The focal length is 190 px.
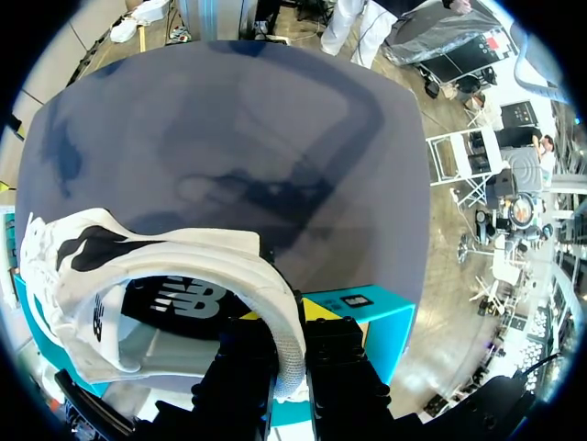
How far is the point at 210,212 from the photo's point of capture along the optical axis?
1.133 ft

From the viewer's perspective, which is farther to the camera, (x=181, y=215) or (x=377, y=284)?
(x=377, y=284)

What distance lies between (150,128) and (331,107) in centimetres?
41.9

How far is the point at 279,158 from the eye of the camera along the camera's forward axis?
1.231ft

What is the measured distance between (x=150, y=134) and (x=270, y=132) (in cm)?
26.4

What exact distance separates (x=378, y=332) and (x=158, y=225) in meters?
0.566

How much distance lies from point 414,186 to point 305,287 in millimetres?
420

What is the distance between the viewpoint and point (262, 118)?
14.22 inches

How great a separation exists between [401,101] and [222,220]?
0.645m

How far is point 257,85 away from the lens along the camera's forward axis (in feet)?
1.155

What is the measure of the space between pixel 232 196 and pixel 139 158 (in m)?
0.229

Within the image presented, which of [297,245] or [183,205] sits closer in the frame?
[183,205]

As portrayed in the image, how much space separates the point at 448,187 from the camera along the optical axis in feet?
5.447

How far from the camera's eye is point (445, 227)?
1.657m

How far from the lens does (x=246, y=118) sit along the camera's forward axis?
35.2 centimetres

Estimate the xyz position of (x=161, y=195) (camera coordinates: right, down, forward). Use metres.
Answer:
(-0.255, -0.059, 0.316)

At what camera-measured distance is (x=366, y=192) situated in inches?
17.06

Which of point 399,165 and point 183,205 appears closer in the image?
point 183,205

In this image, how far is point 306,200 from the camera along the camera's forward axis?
1.294 ft

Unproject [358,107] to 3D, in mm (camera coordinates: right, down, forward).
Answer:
(174, -307, 422)

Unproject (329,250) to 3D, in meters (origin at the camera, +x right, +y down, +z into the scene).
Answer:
(0.082, 0.055, 0.413)
